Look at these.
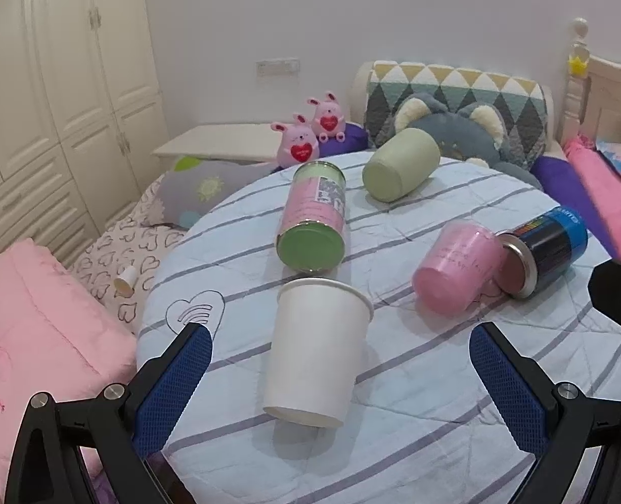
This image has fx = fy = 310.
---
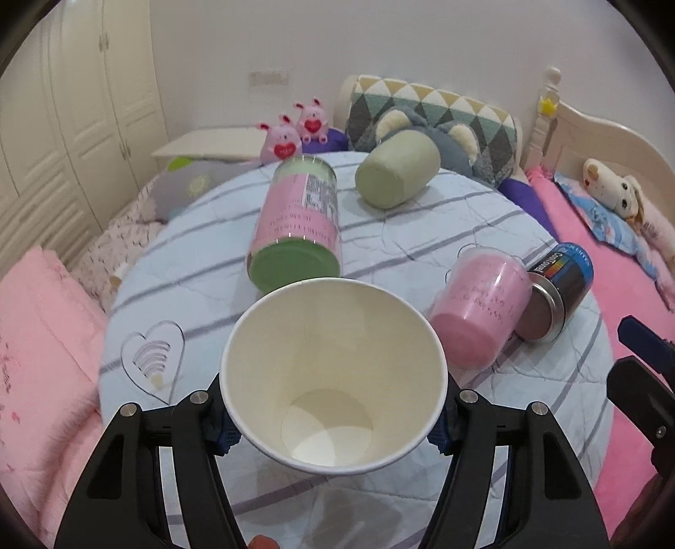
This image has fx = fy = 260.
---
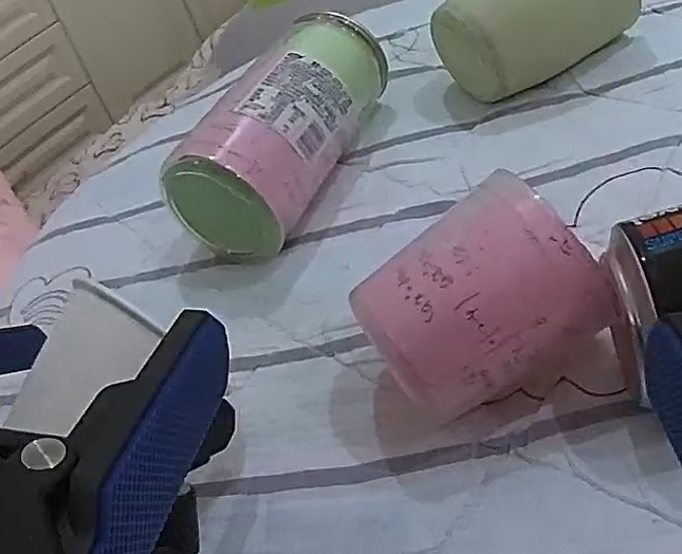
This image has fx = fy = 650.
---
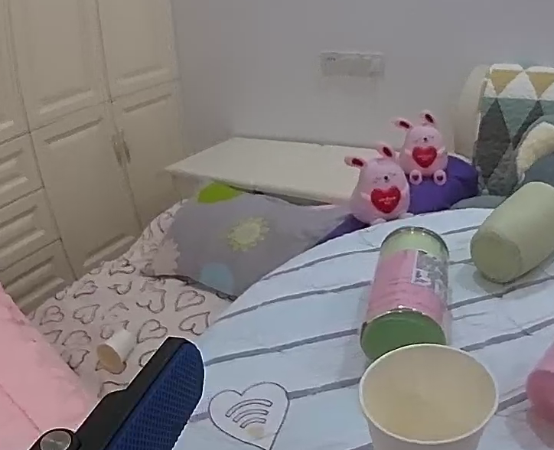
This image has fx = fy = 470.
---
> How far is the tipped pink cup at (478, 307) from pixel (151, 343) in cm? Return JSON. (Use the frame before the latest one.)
{"result_cm": 10.6}
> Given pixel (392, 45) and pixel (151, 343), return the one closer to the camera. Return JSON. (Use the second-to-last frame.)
{"result": "pixel (151, 343)"}
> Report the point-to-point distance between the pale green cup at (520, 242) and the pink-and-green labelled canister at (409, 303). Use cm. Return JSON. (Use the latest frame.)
{"result_cm": 15.5}
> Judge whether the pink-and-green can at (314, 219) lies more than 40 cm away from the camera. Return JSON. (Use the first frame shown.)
{"result": false}
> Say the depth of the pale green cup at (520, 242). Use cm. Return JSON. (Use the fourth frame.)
{"result_cm": 40.2}
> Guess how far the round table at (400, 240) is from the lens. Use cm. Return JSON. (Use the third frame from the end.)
{"result_cm": 25.3}
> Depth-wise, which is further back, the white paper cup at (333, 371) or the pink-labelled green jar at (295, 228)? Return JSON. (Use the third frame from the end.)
{"result": "pink-labelled green jar"}
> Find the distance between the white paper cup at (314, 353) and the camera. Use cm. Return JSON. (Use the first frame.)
{"result_cm": 17.9}
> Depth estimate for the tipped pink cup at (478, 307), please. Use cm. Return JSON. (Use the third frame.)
{"result_cm": 18.8}
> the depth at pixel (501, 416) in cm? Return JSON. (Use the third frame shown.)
{"result_cm": 21.5}
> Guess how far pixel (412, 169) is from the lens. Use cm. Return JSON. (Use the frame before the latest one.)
{"result_cm": 32.3}
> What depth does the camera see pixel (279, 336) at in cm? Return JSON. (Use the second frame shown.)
{"result_cm": 10.0}
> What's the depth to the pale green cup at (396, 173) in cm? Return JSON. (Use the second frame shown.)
{"result_cm": 25.1}
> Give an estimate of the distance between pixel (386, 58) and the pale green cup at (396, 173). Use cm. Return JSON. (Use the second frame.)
{"result_cm": 100.3}
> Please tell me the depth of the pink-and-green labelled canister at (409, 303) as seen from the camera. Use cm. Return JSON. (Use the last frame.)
{"result_cm": 33.2}
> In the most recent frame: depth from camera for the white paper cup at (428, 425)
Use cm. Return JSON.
{"result_cm": 23.9}
